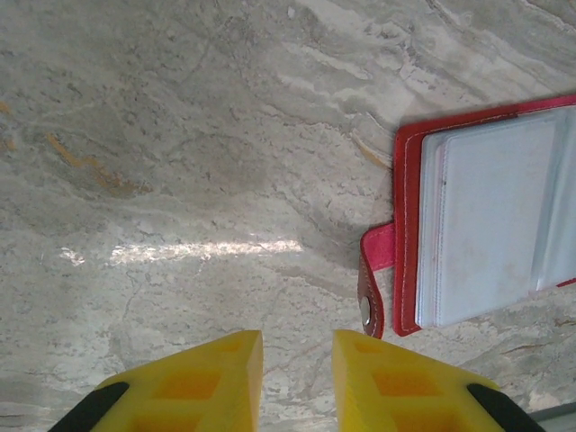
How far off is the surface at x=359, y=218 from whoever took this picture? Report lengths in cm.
15 cm
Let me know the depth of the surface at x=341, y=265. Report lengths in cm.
15 cm
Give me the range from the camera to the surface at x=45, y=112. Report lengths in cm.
10 cm
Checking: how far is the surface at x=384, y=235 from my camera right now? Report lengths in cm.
15 cm
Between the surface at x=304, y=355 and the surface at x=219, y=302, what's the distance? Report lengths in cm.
5 cm
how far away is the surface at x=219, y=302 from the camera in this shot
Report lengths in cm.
14 cm
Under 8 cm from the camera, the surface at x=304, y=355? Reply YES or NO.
NO
